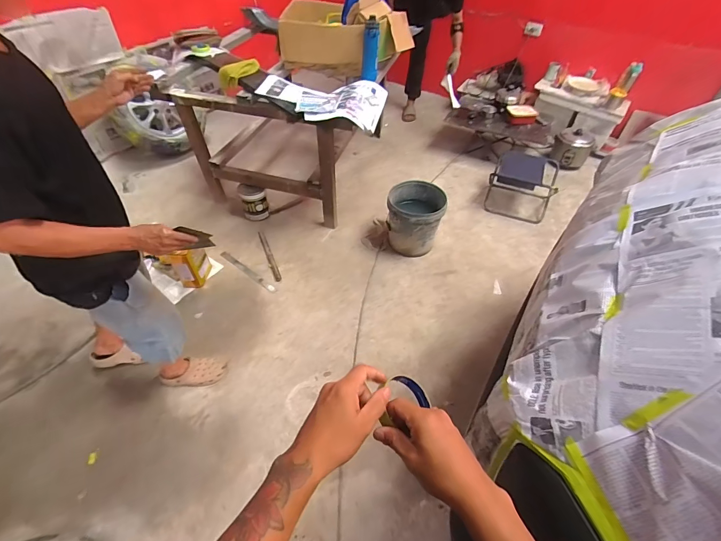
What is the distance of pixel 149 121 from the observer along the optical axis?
7.736 feet

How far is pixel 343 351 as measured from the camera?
1576 millimetres

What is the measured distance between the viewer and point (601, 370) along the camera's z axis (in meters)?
0.488

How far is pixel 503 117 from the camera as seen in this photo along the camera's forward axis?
242.2 centimetres

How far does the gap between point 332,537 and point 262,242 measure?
145.6 cm

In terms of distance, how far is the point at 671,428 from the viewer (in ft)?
1.303

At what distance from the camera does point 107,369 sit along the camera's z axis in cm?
150.0

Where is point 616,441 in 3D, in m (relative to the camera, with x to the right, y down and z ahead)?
(0.314, 0.210, 0.432)

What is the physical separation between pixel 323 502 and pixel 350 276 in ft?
3.282

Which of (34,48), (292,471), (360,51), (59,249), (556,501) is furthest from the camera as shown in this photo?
(34,48)

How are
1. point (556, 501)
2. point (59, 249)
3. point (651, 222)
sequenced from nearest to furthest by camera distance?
1. point (556, 501)
2. point (651, 222)
3. point (59, 249)

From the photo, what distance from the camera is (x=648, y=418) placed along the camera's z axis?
419mm

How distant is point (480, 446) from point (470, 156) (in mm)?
2407

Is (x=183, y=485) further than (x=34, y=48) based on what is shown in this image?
No

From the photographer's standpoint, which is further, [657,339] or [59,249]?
[59,249]

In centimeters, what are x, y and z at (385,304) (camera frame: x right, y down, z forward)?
(12.0, 17.0, 173.2)

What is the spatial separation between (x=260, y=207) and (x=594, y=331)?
74.05 inches

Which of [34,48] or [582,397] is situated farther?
[34,48]

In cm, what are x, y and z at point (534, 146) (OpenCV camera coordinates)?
(123.3, -87.9, 250.5)

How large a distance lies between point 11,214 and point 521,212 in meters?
2.341

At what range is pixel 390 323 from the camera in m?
1.674

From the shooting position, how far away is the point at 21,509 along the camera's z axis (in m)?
1.194

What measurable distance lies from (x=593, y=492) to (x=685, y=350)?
0.683 ft
